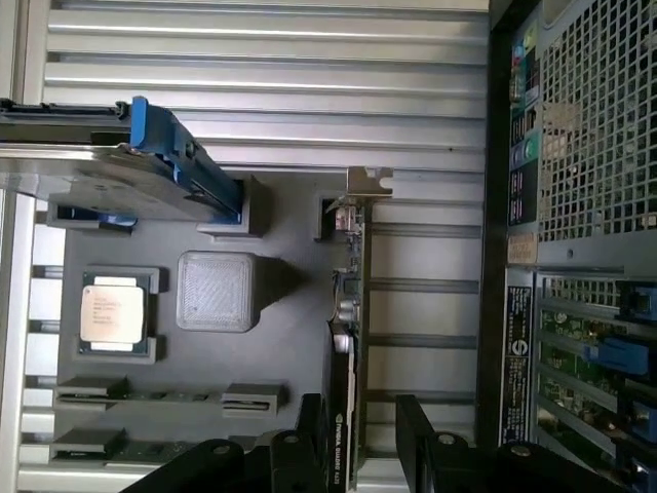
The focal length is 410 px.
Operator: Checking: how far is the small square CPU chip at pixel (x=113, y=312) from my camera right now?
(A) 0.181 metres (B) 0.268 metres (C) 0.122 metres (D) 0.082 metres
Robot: B
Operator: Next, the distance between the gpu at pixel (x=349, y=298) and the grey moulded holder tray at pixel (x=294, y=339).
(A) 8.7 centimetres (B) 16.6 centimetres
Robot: A
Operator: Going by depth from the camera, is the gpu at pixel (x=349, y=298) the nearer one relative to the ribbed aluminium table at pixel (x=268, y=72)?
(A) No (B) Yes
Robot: B
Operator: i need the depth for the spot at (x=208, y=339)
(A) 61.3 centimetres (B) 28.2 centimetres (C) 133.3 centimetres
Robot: B
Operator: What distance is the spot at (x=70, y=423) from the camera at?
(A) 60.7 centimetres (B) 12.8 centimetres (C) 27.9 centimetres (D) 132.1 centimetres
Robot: C
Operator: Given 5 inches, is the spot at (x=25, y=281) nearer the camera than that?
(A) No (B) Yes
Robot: A
